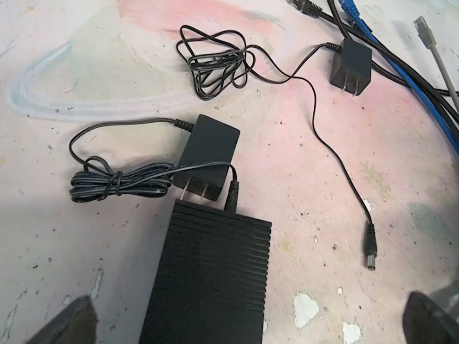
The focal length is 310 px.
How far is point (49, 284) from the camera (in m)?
0.181
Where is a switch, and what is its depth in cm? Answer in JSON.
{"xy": [213, 256], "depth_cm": 18.9}
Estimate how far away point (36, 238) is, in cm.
19.2
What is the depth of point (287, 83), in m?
0.322
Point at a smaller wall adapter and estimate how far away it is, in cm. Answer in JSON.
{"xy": [351, 61], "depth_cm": 32.7}
